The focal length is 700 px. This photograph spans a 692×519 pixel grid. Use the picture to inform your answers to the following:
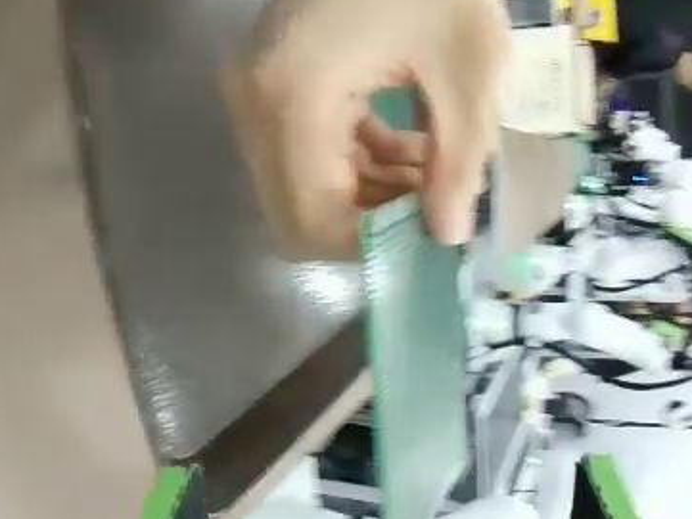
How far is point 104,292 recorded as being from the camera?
0.545 metres

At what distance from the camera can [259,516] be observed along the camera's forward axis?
0.982 meters

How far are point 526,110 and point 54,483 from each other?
4.956 ft

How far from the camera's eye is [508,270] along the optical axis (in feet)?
7.667

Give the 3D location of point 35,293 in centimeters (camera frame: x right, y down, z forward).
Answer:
(-23.1, 2.5, 48.0)

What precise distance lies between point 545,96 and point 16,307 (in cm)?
149.2

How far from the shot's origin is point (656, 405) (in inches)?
140.74

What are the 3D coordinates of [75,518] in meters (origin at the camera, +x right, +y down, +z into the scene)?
(-0.222, 0.209, 0.508)

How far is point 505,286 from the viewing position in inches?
90.99

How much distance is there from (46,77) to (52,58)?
0.017 metres

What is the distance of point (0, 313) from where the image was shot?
0.451 meters

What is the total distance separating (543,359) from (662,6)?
10.362 ft

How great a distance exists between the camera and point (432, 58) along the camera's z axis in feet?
0.736

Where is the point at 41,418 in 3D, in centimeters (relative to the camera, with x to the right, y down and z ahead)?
(-23.2, 11.9, 48.3)

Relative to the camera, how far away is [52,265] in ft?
1.619

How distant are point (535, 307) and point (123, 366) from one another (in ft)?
5.109

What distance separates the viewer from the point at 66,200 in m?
0.505
